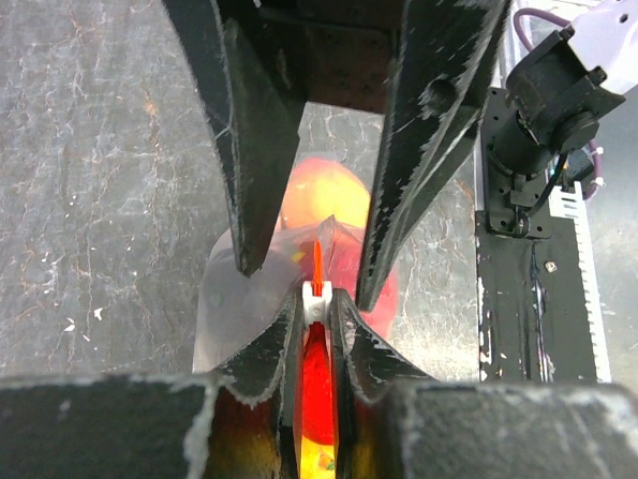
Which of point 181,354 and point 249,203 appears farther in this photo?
point 181,354

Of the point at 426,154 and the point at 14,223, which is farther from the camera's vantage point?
the point at 14,223

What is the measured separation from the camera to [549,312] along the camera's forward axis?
40.9cm

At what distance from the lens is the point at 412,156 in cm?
11.4

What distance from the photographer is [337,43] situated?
0.449 ft

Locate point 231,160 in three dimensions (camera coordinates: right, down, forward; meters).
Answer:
(-0.029, -0.026, 0.137)

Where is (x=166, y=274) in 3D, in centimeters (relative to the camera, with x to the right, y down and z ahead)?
(-14.2, 3.3, 39.2)

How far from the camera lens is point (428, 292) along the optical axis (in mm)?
409

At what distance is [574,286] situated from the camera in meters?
0.422

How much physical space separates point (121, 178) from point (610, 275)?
519mm

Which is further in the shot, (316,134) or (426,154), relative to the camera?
(316,134)

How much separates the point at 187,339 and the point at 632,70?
423 millimetres

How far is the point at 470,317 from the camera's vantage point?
40.3 cm

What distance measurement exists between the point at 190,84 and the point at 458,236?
0.346 m

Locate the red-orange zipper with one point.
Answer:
[317,262]

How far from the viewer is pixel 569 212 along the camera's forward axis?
46.1cm

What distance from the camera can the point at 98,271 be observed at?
386mm

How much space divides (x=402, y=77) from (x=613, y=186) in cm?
49.9
